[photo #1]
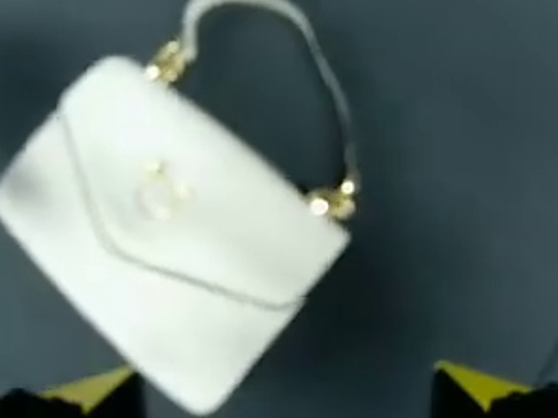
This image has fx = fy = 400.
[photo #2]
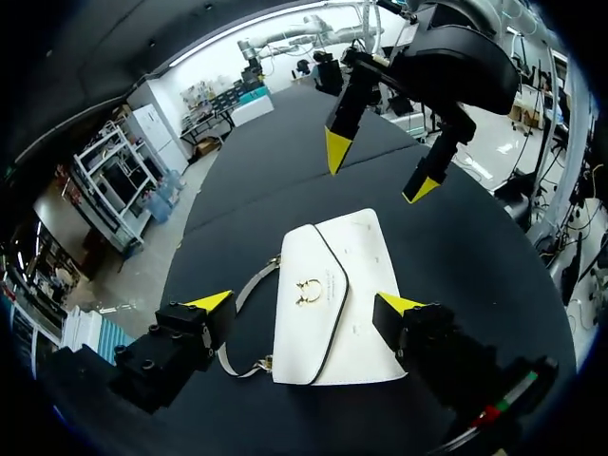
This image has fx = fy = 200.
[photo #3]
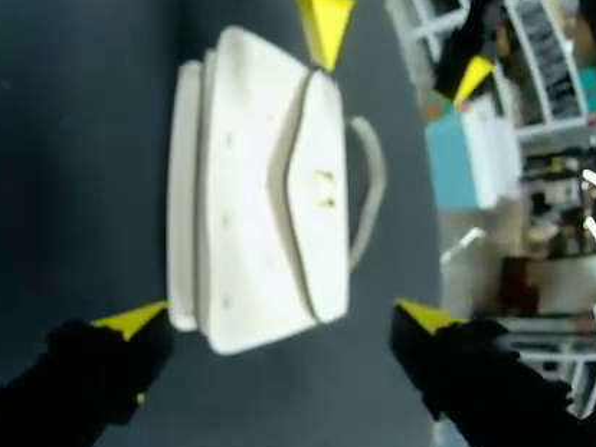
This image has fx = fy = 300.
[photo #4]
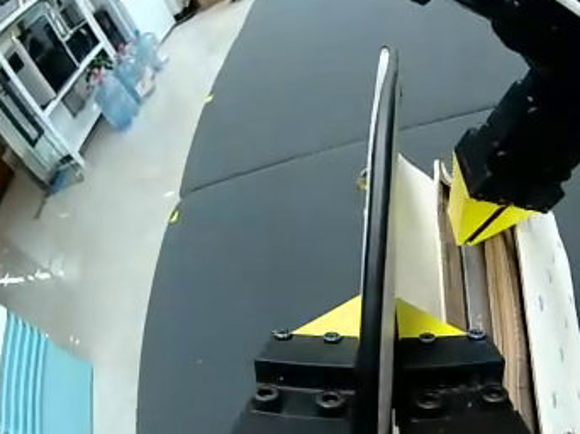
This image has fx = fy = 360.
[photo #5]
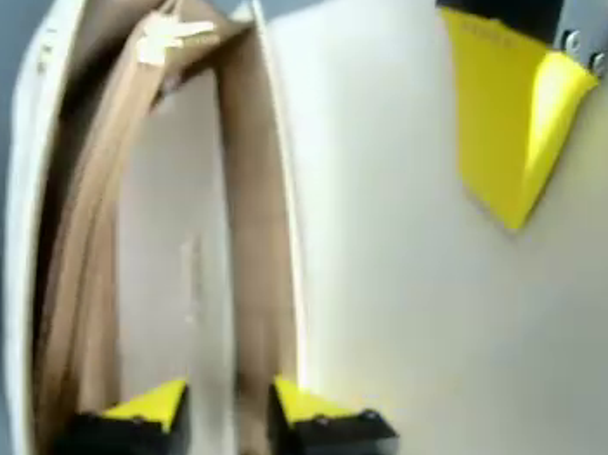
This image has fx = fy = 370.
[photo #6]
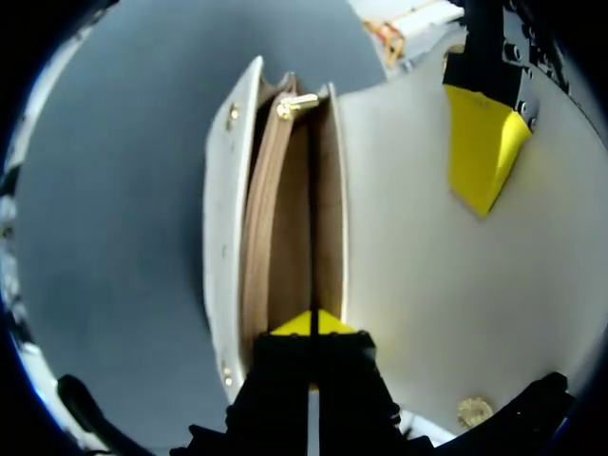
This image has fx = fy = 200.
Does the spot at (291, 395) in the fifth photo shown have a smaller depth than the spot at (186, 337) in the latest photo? Yes.
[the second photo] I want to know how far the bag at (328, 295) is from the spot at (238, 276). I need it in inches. 7.8 inches.
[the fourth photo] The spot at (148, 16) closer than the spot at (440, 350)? No.
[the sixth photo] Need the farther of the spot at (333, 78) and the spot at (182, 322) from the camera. The spot at (333, 78).
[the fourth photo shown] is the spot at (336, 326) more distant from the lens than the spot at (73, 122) No.
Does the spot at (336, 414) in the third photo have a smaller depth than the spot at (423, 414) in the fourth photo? No.
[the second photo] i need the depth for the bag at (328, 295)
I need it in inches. 7.8 inches.
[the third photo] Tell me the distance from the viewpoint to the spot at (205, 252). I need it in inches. 6.3 inches.
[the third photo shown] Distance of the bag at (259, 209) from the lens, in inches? 7.1 inches.
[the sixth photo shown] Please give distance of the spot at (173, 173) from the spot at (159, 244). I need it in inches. 2.6 inches.
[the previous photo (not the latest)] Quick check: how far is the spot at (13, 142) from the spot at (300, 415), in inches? 7.3 inches.
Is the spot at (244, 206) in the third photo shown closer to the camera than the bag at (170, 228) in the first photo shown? Yes.
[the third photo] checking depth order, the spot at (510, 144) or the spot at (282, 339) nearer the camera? The spot at (282, 339).
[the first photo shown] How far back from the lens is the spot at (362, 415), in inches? 9.8 inches.
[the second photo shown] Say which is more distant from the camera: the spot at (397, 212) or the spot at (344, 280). The spot at (397, 212).
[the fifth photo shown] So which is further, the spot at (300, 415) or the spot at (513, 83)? The spot at (300, 415).
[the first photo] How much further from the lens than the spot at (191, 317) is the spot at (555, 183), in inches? 1.6 inches.
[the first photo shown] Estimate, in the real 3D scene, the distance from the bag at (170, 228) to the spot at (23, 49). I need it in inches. 10.1 inches.
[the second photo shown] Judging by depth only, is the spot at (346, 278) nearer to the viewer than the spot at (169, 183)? Yes.
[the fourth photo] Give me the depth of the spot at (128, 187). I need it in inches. 90.9 inches.
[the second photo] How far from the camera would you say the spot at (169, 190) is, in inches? 111.3 inches.
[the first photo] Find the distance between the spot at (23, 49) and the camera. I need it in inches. 11.7 inches.
